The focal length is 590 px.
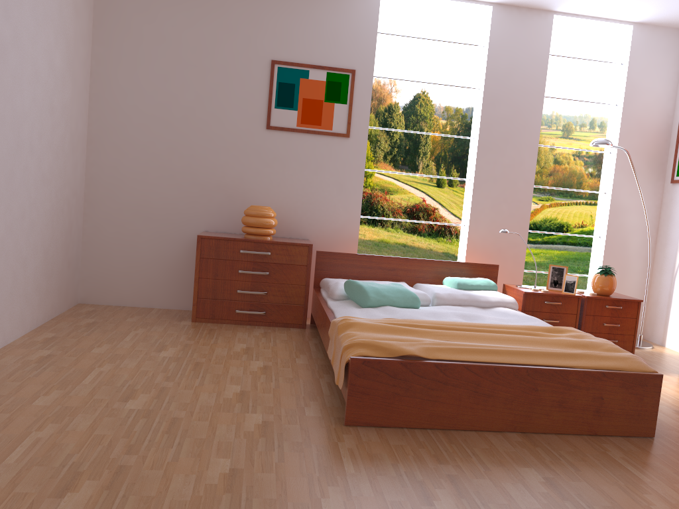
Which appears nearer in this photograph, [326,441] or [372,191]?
[326,441]

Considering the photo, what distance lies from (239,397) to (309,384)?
423 mm

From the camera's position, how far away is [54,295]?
3.90 m

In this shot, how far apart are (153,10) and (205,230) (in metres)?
1.65

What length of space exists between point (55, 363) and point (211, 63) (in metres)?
2.49

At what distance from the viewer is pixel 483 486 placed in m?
2.05

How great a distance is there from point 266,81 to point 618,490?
140 inches

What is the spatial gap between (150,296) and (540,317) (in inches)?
114

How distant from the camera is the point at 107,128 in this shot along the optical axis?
4.35 m

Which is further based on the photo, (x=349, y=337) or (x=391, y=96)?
(x=391, y=96)

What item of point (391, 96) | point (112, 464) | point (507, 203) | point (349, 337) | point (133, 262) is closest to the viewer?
point (112, 464)

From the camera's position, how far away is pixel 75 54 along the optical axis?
3.95 meters

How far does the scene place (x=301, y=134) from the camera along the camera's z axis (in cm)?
453

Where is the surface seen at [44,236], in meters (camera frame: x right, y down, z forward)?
(-1.83, -0.11, 3.65)

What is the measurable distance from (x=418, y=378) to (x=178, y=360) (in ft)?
4.61

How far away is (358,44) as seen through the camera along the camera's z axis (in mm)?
4512

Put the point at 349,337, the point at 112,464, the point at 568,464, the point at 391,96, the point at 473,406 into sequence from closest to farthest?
the point at 112,464 → the point at 568,464 → the point at 473,406 → the point at 349,337 → the point at 391,96

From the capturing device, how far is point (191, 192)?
4.47m

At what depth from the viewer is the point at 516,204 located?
4.80 m

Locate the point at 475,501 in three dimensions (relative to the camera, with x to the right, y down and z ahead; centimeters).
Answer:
(45, 81, 193)

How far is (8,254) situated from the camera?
315cm

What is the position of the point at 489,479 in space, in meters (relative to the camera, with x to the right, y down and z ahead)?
(0.54, 0.81, 2.10)

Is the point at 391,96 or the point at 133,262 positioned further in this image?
the point at 391,96
